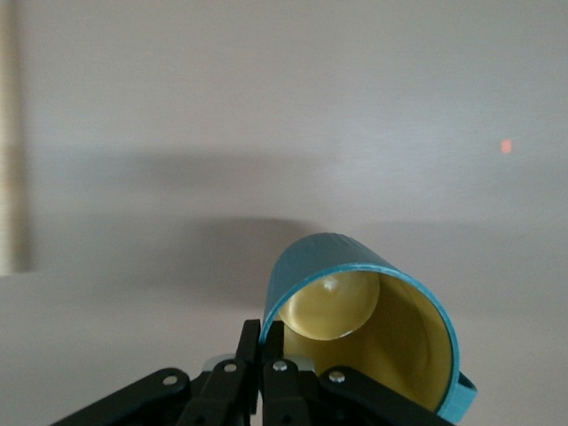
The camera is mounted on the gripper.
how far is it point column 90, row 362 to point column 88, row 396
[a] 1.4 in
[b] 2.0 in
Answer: a
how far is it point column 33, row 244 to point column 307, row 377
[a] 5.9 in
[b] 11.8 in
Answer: b
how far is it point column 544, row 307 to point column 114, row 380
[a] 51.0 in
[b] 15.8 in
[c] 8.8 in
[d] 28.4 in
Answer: b
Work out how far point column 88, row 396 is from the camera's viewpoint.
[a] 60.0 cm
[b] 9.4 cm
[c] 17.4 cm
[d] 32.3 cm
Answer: d
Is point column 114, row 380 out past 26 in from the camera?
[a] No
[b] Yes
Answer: a
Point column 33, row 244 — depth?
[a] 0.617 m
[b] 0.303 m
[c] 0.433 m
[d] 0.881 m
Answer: b
